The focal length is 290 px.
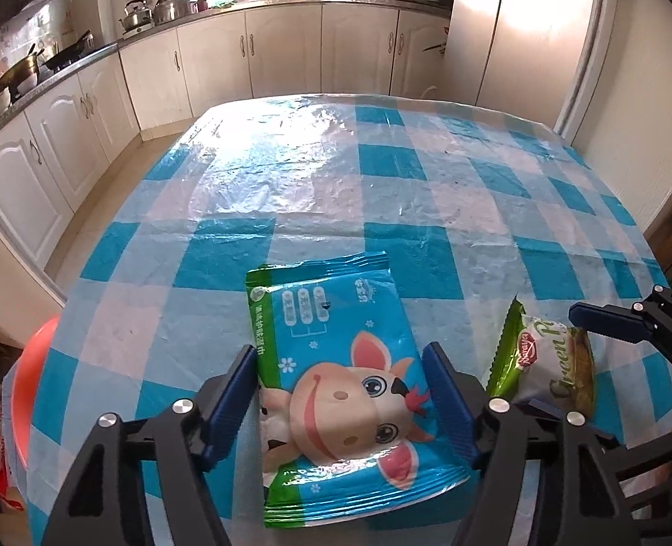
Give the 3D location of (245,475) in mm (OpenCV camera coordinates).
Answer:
(-38, 83, 91)

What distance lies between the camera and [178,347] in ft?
0.409

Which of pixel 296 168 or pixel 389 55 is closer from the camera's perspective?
pixel 296 168

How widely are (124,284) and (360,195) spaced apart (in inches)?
6.82

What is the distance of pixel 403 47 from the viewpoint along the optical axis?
1175mm

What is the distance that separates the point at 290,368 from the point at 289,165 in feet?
0.562

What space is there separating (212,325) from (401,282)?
0.103 meters

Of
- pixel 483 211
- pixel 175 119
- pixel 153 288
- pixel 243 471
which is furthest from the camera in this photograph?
pixel 175 119

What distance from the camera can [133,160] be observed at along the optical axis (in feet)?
4.321

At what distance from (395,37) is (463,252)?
1.611 metres

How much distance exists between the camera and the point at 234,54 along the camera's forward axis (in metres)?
1.148

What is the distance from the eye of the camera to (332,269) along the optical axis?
0.466 ft

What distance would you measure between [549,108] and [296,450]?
78.2 cm

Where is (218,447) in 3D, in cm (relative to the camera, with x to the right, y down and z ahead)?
(-3.4, 5.0, 6.6)

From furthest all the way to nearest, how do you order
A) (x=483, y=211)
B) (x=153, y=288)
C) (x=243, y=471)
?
(x=483, y=211) > (x=153, y=288) > (x=243, y=471)

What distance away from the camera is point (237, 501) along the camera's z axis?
8.3cm

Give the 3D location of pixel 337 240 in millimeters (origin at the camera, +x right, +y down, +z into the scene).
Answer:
(1, -19, 171)

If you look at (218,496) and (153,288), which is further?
(153,288)

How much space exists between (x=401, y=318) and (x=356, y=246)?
0.192 feet

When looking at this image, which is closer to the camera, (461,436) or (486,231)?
(461,436)

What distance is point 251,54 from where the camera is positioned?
117.0 cm

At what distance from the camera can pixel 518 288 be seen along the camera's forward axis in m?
0.152

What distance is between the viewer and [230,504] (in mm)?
82
